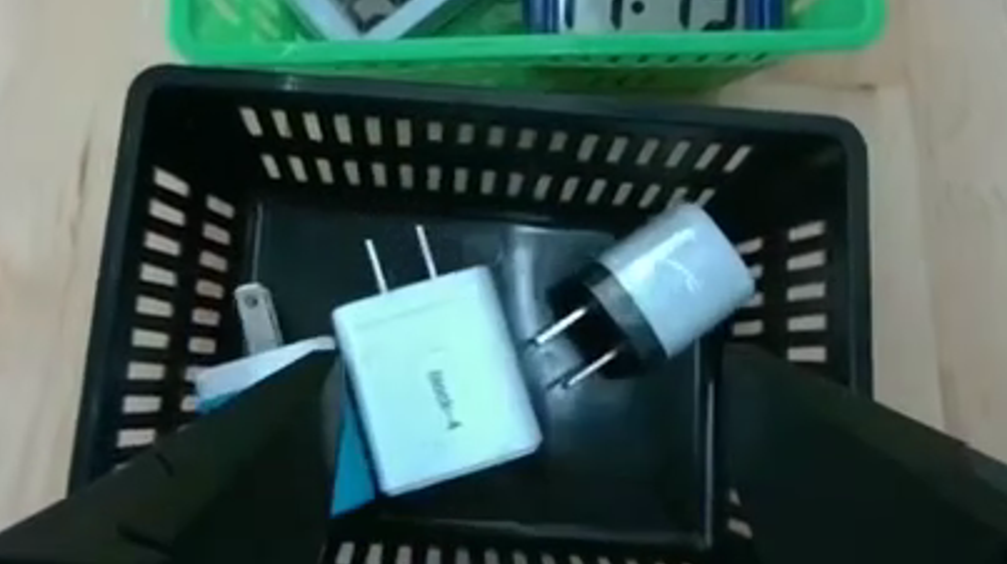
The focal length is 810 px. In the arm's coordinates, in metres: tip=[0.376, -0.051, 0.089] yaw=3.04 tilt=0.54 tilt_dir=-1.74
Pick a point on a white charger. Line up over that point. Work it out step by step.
White charger: at (423, 333)
Spot straight below the gripper: (495, 383)
Gap right in the image: about -0.016 m
Gap up in the image: about 0.011 m
Image right, in the arm's axes = (cos(yaw), sin(yaw)) = (cos(3.04), sin(3.04)) = (-0.995, 0.101)
Image up, in the arm's axes = (-sin(yaw), cos(yaw)) = (-0.101, -0.995)
Move = gap right * image right + gap up * image up = -0.016 * (-0.995, 0.101) + 0.011 * (-0.101, -0.995) = (0.015, -0.013) m
Target = tip + move = (0.376, -0.051) + (0.015, -0.013) = (0.391, -0.064) m
Distance to move = sqrt(0.015^2 + (-0.013)^2) = 0.01985 m
Lined up before the move (within 0.02 m)? 0.01985 < 0.02, so yes
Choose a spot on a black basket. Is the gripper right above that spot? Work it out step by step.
Black basket: at (568, 562)
Spot straight below the gripper: (495, 383)
Gap right in the image: about 0.018 m
Gap up in the image: about -0.041 m
Image right, in the arm's axes = (cos(yaw), sin(yaw)) = (cos(3.04), sin(3.04)) = (-0.995, 0.101)
Image up, in the arm's axes = (-sin(yaw), cos(yaw)) = (-0.101, -0.995)
Move = gap right * image right + gap up * image up = 0.018 * (-0.995, 0.101) + (-0.041) * (-0.101, -0.995) = (-0.014, 0.043) m
Target = tip + move = (0.376, -0.051) + (-0.014, 0.043) = (0.362, -0.008) m
Distance to move = sqrt((-0.014)^2 + 0.043^2) = 0.045 m
Lined up (within 0.02 m)? 0.045 >= 0.02, so no
